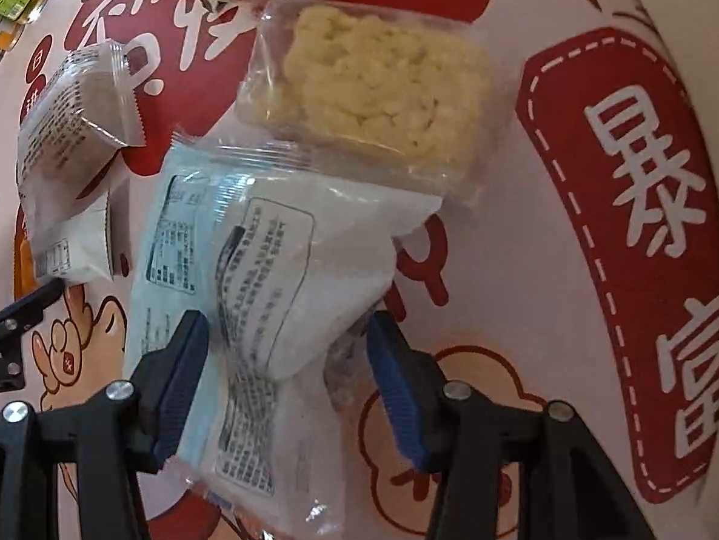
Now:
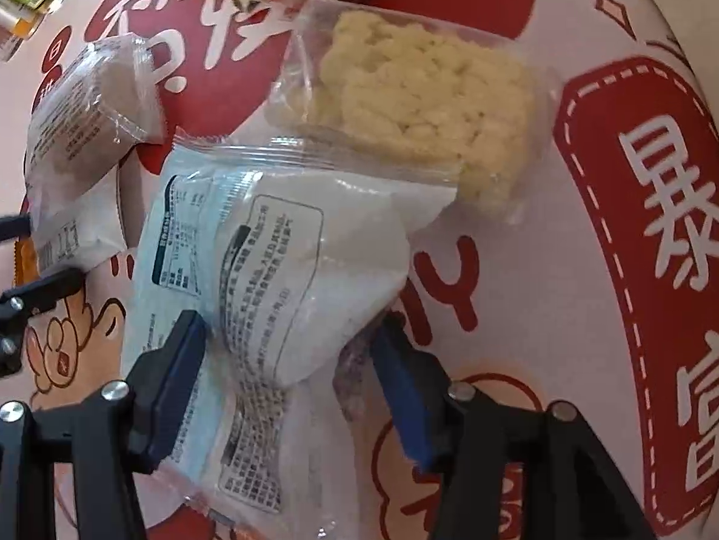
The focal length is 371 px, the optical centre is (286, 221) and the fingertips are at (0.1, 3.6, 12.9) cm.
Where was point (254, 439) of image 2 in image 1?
[246, 426]
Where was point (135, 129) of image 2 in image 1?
[117, 135]
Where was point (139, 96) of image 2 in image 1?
[118, 103]
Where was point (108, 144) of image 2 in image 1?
[93, 150]
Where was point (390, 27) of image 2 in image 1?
[349, 19]
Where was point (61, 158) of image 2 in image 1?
[50, 167]
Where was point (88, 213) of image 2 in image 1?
[79, 218]
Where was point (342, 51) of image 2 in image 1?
[303, 47]
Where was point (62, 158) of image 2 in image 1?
[51, 168]
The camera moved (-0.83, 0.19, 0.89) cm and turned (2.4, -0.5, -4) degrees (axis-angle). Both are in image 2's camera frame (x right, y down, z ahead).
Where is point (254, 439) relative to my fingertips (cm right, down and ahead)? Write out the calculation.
Same point in image 1: (246, 426)
Lens distortion: too large to triangulate
Estimated depth ≈ 10.5 cm
Right of the camera ≈ -1.0 cm
Down from the camera ≈ 7.0 cm
From the fingertips = (right, down, depth) - fingertips = (-1.0, 7.0, 10.5) - (0.1, 3.6, 12.9) = (-1.1, 3.4, -2.4) cm
If I closed now, would that point be between the fingertips? no
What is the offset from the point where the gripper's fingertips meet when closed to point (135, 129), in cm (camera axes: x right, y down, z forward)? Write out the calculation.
Same point in image 1: (117, 135)
Lens distortion: too large to triangulate
Estimated depth ≈ 17.4 cm
Right of the camera ≈ -7.7 cm
Down from the camera ≈ -4.7 cm
From the fingertips = (right, down, depth) - fingertips = (-7.7, -4.7, 17.4) - (0.1, 3.6, 12.9) = (-7.8, -8.3, 4.5) cm
If I closed now, would that point be between the fingertips? no
